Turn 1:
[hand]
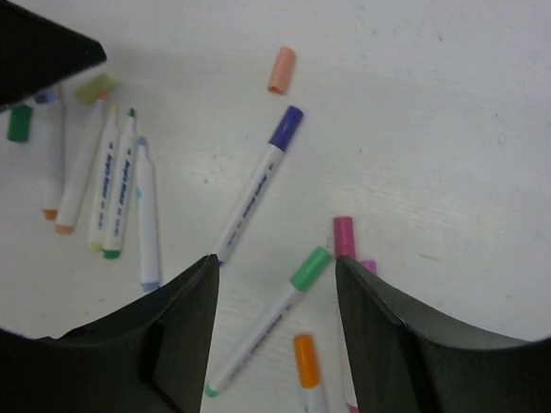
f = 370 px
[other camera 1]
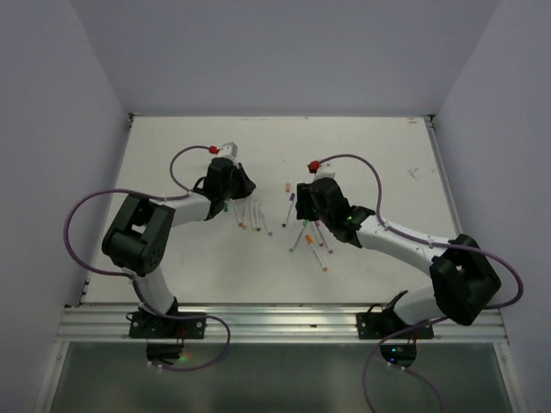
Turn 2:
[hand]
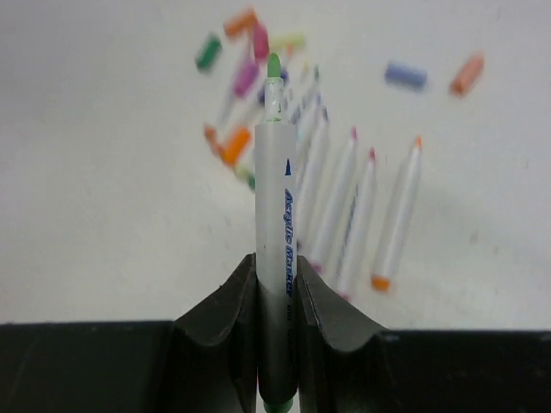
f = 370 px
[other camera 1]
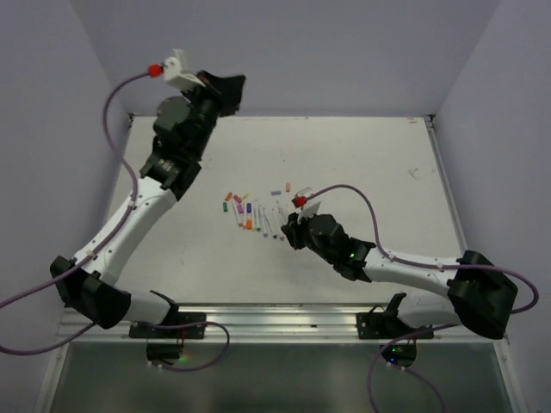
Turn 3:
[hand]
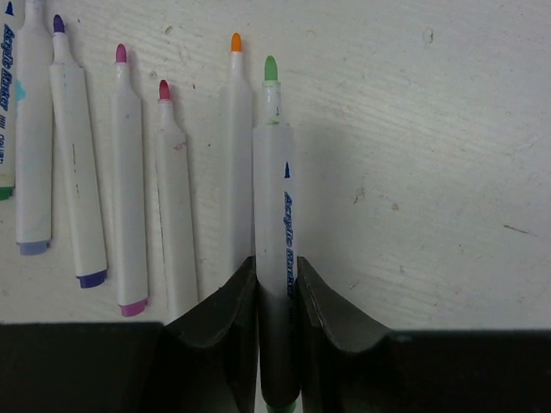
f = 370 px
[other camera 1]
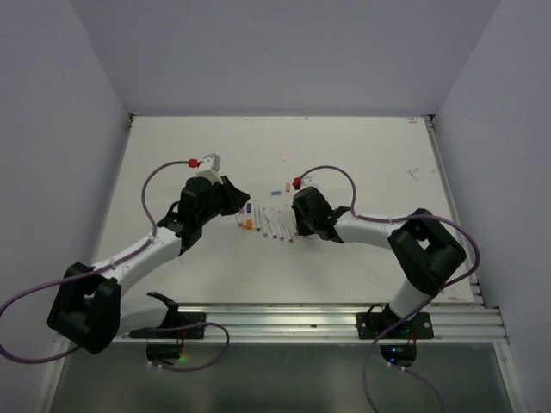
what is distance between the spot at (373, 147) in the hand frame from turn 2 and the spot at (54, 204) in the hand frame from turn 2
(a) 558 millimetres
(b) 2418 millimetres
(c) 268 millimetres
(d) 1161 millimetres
(c) 268 millimetres
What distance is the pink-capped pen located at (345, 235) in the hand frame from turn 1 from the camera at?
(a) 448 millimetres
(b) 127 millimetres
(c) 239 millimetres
(c) 239 millimetres
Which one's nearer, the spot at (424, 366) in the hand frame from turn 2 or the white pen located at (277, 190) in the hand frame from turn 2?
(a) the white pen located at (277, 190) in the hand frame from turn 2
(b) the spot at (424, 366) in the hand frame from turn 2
(b) the spot at (424, 366) in the hand frame from turn 2
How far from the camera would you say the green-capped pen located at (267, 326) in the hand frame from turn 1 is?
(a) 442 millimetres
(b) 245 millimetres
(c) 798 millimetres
(b) 245 millimetres
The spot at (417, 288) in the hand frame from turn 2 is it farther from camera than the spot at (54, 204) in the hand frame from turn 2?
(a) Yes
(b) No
(b) No
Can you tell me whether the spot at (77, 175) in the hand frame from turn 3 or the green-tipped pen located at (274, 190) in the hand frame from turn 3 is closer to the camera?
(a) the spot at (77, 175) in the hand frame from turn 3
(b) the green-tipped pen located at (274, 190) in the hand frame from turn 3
(b) the green-tipped pen located at (274, 190) in the hand frame from turn 3
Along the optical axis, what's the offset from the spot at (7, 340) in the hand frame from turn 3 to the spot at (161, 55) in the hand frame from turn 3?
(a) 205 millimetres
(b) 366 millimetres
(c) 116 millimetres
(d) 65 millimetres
(c) 116 millimetres
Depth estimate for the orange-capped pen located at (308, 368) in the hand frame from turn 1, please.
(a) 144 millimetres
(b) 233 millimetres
(b) 233 millimetres
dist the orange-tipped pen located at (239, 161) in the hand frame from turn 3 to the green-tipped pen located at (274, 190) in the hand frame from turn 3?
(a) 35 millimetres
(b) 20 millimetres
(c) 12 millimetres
(a) 35 millimetres
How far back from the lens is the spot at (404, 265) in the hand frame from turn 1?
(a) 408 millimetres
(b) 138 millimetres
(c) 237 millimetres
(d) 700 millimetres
(c) 237 millimetres
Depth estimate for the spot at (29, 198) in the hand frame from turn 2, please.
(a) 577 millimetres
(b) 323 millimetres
(b) 323 millimetres
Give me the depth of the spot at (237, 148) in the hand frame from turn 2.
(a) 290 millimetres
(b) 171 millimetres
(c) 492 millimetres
(a) 290 millimetres
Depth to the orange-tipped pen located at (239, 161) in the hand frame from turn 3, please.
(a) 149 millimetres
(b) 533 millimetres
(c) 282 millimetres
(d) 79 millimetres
(a) 149 millimetres
